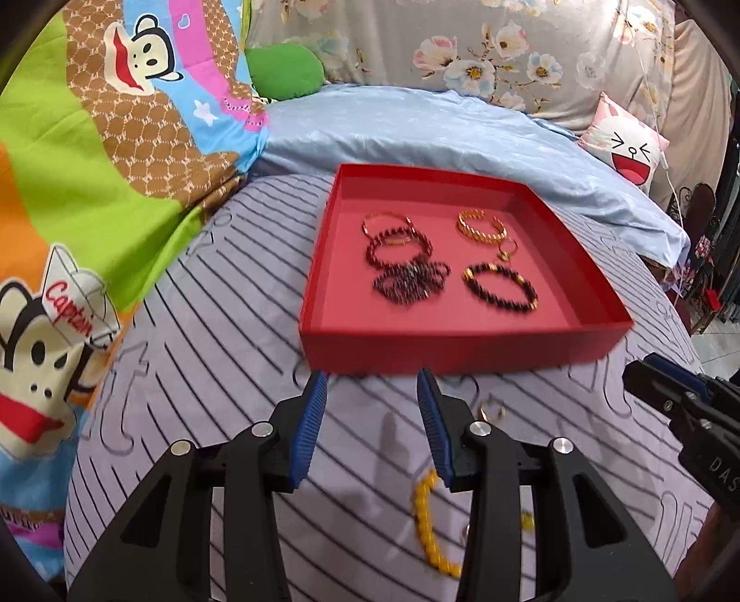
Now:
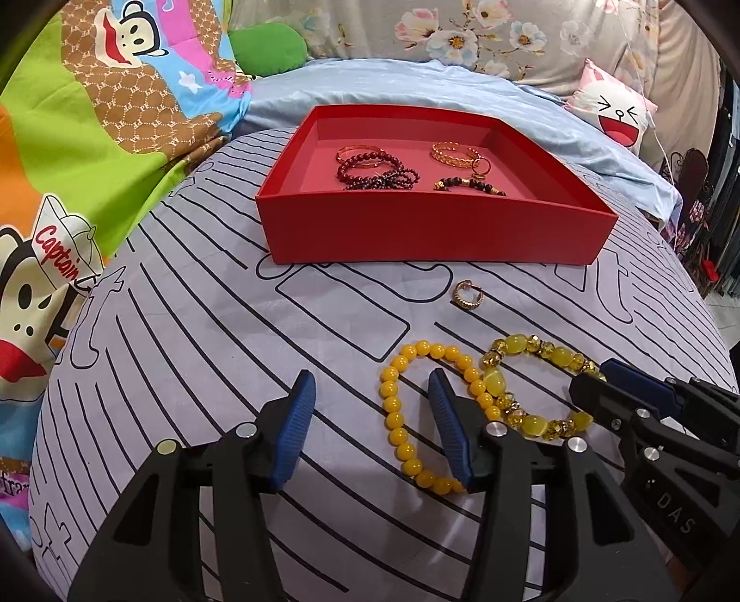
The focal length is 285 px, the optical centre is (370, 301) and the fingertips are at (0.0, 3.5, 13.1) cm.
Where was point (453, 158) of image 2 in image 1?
[479, 233]
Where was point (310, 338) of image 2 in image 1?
[343, 448]
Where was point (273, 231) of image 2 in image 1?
[314, 354]
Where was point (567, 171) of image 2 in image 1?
[587, 256]
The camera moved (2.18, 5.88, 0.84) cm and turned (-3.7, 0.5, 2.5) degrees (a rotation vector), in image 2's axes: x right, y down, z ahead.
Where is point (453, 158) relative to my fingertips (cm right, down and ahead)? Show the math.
Match in image 1: (479, 233)
Lens distortion: too large to triangulate
Depth ~ 26.9 cm
Right of the camera ~ 8.9 cm
Down from the camera ~ -15.3 cm
From the fingertips = (right, down, depth) - fingertips = (8.9, -15.3, 26.9) - (0.0, 3.5, 13.1) = (8.9, -18.8, 13.8) cm
Between the fingers? no
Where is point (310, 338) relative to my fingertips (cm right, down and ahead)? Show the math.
Match in image 1: (343, 448)
Lens distortion: too large to triangulate
Depth ~ 13.9 cm
Right of the camera = (x - centre x) * depth / focal length = (310 - 370) * 13.9 / 285 = -2.9 cm
Down from the camera = (y - centre y) * depth / focal length = (338 - 301) * 13.9 / 285 = 1.8 cm
From the fingertips = (right, down, depth) - fingertips = (-2.9, 1.8, 13.9) - (0.0, 3.5, 13.1) = (-2.9, -1.7, 0.8) cm
Between the fingers? maybe
